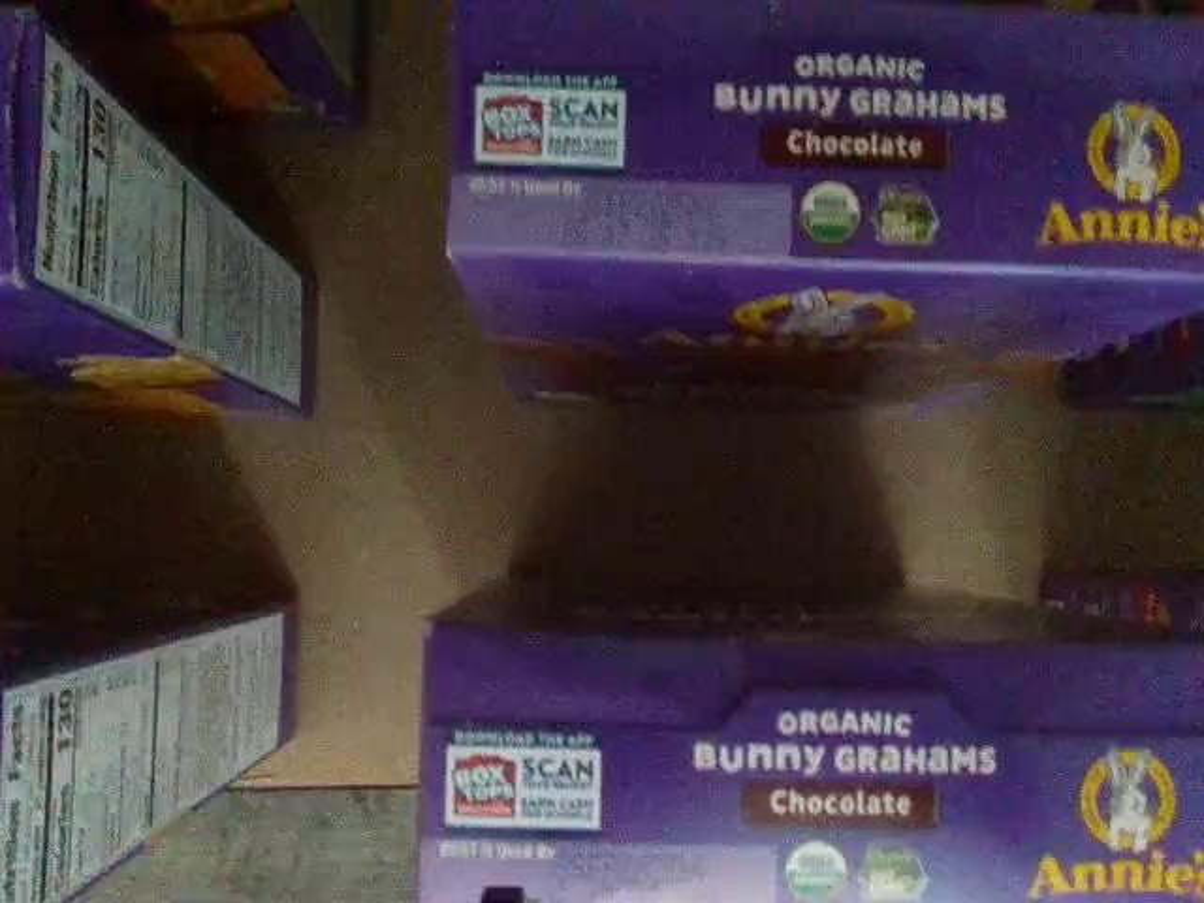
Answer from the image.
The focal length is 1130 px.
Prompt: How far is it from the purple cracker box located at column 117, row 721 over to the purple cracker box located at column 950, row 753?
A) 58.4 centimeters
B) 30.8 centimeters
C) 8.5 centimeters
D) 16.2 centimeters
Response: D

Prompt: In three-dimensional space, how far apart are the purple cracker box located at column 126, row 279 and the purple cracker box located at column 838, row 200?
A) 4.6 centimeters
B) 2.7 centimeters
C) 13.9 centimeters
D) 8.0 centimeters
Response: C

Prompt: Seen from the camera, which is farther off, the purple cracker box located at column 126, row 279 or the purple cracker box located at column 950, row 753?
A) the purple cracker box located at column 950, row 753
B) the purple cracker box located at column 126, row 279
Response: B

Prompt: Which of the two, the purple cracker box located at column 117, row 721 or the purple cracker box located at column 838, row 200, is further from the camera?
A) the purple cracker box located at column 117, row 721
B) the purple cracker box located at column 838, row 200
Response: A

